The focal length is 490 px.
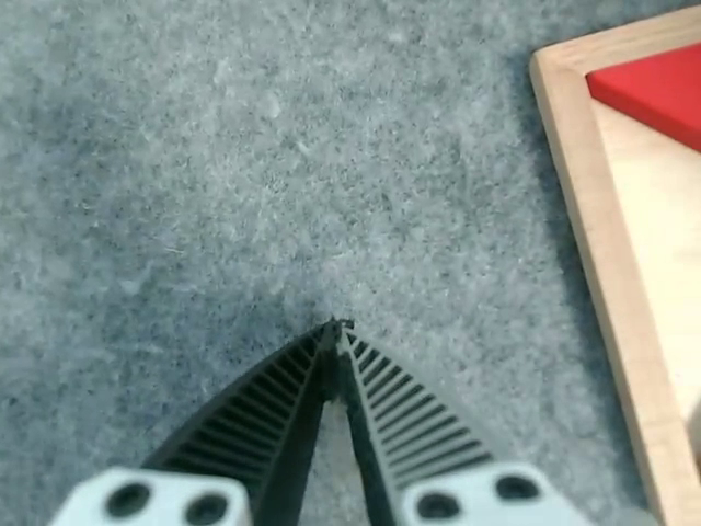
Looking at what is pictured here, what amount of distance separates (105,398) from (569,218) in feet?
0.453

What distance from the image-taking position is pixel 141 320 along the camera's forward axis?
14.4 centimetres

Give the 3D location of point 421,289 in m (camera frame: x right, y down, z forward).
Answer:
(0.019, 0.007, 0.134)

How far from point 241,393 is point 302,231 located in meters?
0.054

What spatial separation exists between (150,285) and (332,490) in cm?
7.7

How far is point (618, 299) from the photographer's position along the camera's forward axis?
4.71 inches

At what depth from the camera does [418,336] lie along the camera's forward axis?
0.133 m

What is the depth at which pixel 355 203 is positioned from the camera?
0.139 m

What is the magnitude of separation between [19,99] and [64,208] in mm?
41

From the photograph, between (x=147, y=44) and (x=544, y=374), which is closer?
(x=544, y=374)

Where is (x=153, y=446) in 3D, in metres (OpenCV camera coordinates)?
(-0.055, 0.051, 0.140)

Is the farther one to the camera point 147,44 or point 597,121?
point 147,44

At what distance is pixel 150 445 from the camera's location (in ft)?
0.460

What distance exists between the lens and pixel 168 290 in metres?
0.144

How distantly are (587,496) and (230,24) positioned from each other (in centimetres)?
16.3

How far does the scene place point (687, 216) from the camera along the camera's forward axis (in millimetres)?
124

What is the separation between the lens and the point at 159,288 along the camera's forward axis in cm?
14.4

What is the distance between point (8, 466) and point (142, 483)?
10.5cm

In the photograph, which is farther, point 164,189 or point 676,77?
point 164,189

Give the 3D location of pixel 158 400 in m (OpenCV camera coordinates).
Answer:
(-0.054, 0.038, 0.141)

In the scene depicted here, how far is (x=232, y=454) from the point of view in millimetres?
85
